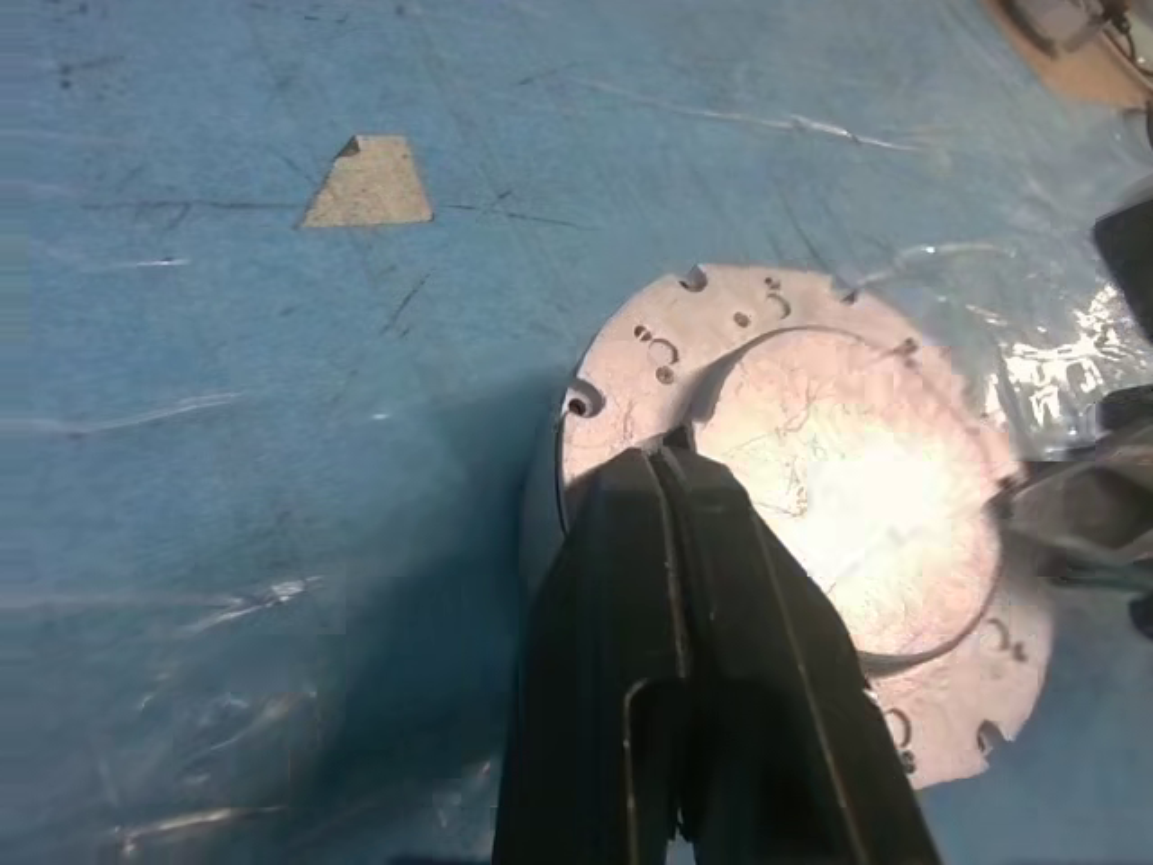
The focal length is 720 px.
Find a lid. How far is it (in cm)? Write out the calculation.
Location: (811, 507)
Endpoints: (620, 308), (1046, 665)
Size in pixels = √((1046 - 620)² + (665 - 308)²) = 556 px
Physical size ≈ 9.6 cm
Depth = focal length · physical size / size in pixels = 720 · 9.6 / 556 = 12.4 cm
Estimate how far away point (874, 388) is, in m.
0.126
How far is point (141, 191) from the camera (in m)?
0.123
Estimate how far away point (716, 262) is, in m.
0.204
